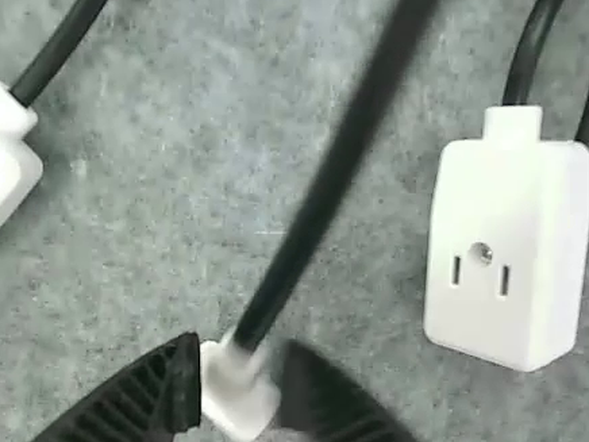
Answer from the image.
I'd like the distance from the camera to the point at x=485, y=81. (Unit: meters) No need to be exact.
0.16 m
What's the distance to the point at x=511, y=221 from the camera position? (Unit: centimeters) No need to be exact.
14 cm
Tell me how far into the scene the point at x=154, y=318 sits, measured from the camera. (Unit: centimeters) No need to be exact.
16 cm
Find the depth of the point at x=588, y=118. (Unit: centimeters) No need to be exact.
16 cm
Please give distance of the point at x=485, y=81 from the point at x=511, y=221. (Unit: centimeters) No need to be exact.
4 cm
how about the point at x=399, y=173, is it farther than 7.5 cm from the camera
Yep
